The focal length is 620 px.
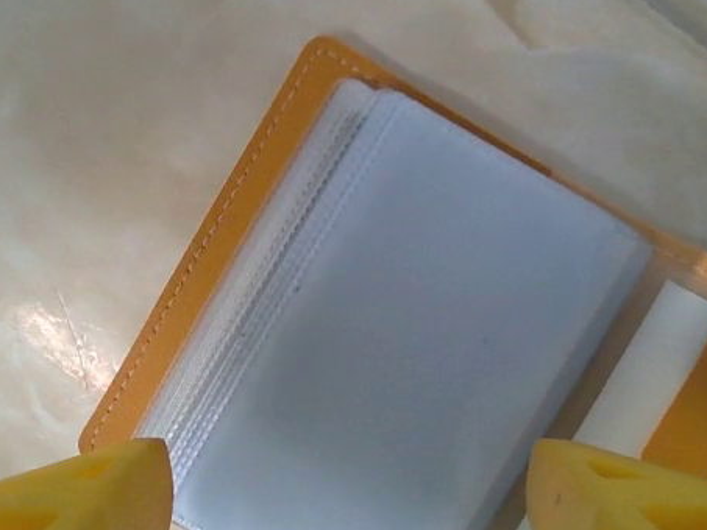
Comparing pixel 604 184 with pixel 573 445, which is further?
pixel 604 184

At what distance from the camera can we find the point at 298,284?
12.3 centimetres

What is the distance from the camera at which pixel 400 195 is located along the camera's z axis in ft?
0.394

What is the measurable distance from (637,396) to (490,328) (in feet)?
0.108

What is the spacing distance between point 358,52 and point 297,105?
0.70 inches

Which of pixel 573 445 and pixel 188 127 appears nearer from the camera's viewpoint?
pixel 573 445

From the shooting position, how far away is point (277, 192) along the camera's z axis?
0.417ft

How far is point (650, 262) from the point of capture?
128mm

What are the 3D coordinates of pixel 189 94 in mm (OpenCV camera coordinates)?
(-36, -38, 134)

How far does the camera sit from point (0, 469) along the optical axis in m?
0.141

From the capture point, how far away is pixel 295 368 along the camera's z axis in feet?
0.408

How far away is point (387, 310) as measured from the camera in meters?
0.122

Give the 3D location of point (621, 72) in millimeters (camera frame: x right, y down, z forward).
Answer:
(57, -41, 130)

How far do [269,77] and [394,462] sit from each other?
86 mm

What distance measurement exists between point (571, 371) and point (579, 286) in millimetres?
17

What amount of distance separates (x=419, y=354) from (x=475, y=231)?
0.027m

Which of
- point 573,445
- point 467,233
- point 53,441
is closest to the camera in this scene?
point 573,445

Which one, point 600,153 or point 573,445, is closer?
point 573,445

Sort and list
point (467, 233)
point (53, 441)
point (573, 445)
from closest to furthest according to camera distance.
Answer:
point (573, 445)
point (467, 233)
point (53, 441)

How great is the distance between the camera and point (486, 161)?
0.391 feet

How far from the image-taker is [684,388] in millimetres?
124

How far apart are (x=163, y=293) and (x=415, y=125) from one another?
0.066 m

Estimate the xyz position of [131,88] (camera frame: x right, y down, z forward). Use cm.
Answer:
(-5.0, -4.0, 13.5)
